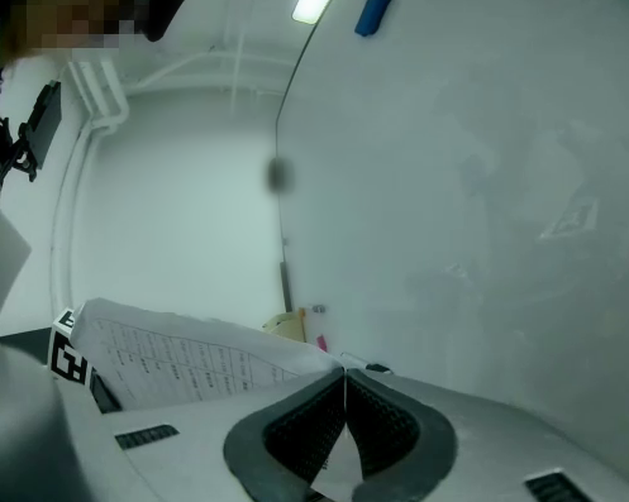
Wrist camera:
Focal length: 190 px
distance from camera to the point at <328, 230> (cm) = 30.7
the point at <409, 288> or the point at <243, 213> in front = point at <409, 288>
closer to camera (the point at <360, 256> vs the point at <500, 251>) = point at <500, 251>
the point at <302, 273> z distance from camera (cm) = 47.3
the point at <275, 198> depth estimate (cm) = 208.5
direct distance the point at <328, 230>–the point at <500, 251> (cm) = 24.4
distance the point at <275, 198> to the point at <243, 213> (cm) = 38.3
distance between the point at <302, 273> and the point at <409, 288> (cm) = 34.2
